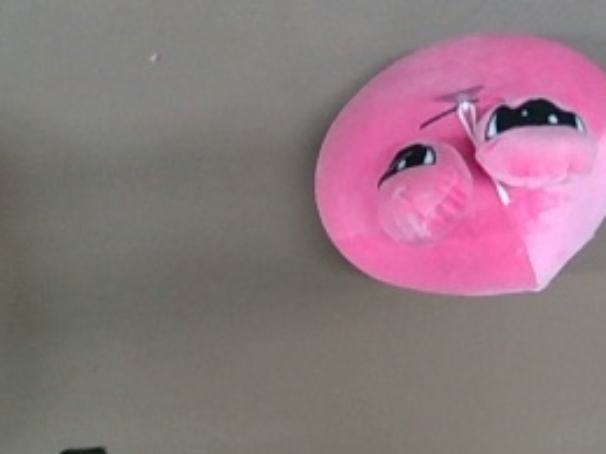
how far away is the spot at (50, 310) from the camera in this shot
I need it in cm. Looks like 67.3 centimeters.
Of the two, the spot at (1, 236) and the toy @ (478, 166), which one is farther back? The spot at (1, 236) sits farther back.
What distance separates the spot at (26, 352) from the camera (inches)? The camera is 27.0 inches from the spot at (26, 352).
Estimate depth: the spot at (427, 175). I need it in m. Its depth is about 0.416 meters.
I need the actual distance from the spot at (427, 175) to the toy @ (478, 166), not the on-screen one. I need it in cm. About 3.7 centimeters, straight-line.
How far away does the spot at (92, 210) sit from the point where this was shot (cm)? Estimated at 64.8 centimeters.
